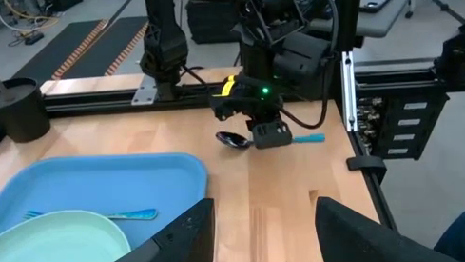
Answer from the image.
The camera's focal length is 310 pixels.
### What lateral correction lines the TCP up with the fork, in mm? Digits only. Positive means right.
-151

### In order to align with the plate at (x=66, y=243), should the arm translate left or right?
left

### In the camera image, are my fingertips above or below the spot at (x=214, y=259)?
above

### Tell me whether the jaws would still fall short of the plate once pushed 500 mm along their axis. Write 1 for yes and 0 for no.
0

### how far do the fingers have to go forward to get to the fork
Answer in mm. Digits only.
320

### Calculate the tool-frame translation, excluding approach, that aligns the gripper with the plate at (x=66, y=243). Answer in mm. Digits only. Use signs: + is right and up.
-258, -207

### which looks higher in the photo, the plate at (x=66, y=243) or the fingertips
the fingertips

